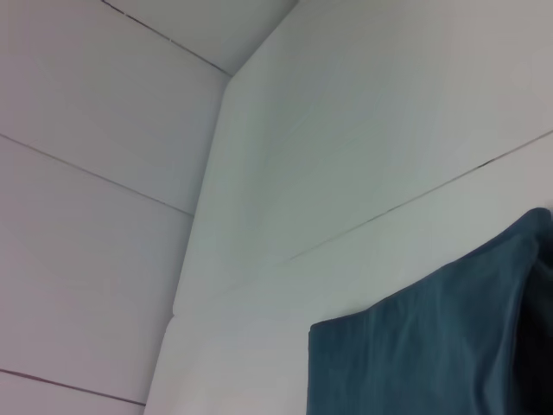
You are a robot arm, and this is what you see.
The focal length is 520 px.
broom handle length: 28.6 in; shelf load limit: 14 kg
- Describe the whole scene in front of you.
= Most of the view is filled with plain whitish surfaces, split by thin dark seams and meeting along a slanted edge on the left. A dark blue-green cloth with a fold in it sits in the lower right corner. Nothing else stands out.
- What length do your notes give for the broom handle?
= 28.6 in
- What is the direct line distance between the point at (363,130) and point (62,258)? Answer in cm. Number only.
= 59.4
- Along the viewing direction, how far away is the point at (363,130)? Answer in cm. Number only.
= 65.2
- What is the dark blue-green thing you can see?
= It is a piece of cloth, possibly a garment.
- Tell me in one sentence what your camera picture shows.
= A piece of dark teal fabric lies against pale, smooth surfaces crossed by thin dark lines.
